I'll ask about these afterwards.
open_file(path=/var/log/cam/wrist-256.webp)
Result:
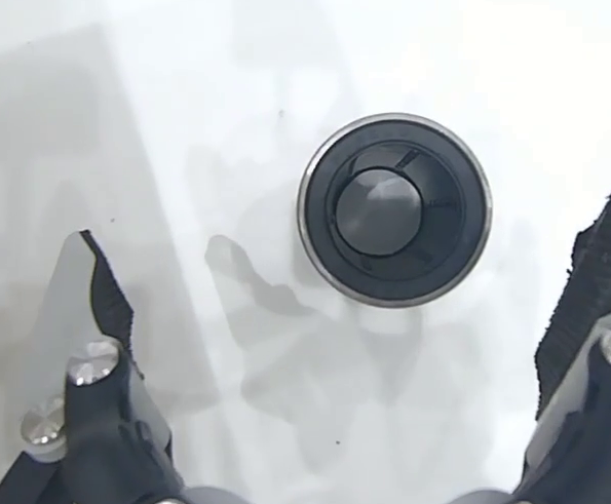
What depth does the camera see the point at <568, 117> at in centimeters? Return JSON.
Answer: {"value_cm": 18.0}
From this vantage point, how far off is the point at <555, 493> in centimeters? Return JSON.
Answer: {"value_cm": 6.3}
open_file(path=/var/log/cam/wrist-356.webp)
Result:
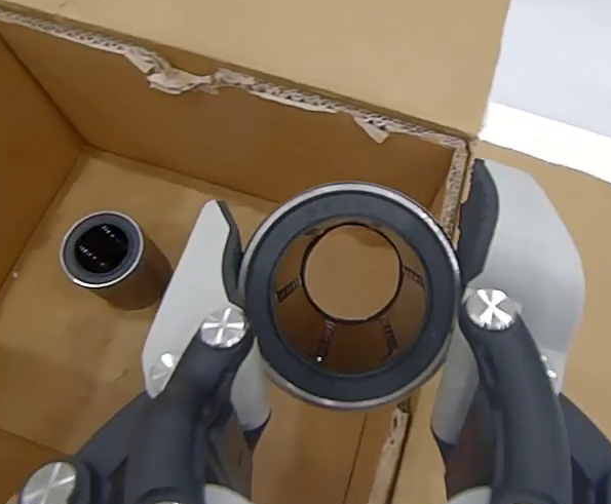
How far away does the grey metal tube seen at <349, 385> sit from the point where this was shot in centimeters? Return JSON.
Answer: {"value_cm": 10.5}
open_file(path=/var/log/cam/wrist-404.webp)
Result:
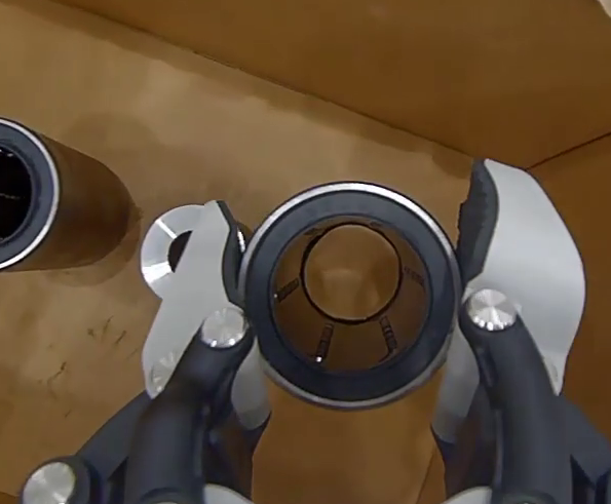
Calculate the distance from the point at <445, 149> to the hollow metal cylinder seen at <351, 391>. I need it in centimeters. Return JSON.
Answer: {"value_cm": 15.6}
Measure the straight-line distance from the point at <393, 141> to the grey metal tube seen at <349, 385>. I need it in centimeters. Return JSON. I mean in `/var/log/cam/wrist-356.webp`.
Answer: {"value_cm": 18.9}
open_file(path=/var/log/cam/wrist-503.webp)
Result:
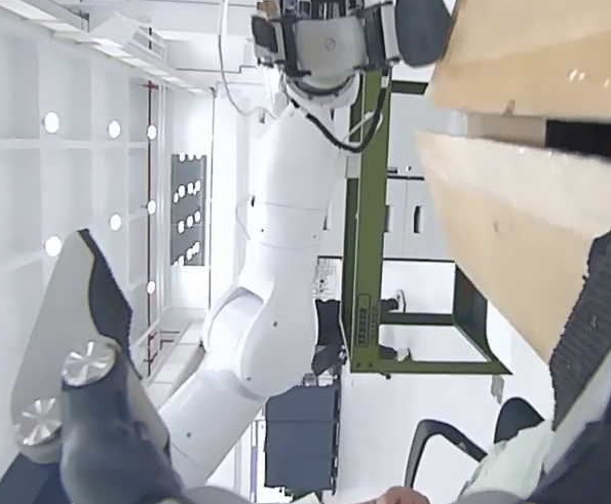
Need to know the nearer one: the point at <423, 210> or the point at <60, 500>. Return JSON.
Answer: {"value": "point at <60, 500>"}
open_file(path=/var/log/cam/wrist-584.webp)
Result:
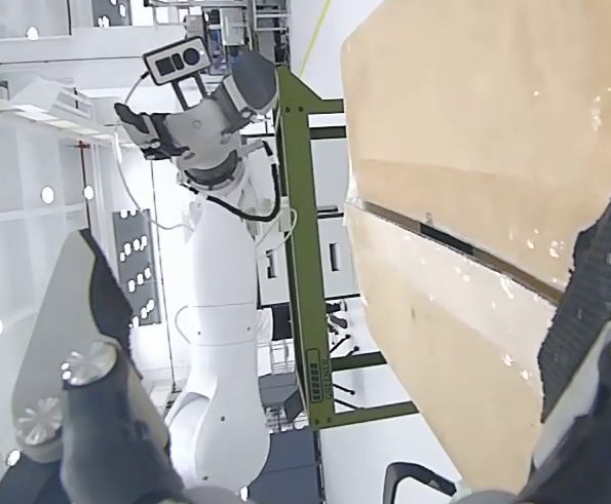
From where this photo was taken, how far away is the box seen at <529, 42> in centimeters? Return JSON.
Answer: {"value_cm": 11.9}
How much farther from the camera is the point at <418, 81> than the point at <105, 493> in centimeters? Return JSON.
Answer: {"value_cm": 13.8}
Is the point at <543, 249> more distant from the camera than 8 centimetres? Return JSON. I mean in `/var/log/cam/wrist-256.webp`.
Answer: {"value": true}
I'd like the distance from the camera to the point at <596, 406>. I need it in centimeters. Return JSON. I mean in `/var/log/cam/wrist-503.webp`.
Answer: {"value_cm": 6.7}
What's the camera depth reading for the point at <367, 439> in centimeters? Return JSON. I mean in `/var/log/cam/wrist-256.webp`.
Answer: {"value_cm": 20.0}
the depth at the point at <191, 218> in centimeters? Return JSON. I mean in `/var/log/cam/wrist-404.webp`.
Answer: {"value_cm": 18.5}
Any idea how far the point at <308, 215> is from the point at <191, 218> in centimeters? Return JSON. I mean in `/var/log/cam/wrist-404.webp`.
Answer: {"value_cm": 8.7}
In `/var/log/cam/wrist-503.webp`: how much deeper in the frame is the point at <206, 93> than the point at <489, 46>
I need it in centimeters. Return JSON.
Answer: {"value_cm": 636.7}
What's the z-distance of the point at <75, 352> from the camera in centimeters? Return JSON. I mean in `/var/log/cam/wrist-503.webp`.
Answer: {"value_cm": 8.9}
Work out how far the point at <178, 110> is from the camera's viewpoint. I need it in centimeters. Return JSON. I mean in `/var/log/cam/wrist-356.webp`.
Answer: {"value_cm": 31.7}
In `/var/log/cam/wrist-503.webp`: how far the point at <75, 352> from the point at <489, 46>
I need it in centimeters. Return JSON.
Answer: {"value_cm": 27.6}
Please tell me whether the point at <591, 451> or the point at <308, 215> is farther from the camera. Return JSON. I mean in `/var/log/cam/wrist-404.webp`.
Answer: {"value": "point at <308, 215>"}
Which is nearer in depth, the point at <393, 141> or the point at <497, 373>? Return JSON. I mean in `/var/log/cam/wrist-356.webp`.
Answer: {"value": "point at <497, 373>"}
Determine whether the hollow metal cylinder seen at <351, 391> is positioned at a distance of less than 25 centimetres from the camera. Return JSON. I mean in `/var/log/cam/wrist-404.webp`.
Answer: {"value": true}
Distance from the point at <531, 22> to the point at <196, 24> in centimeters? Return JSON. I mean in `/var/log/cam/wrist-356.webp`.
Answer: {"value_cm": 133.6}
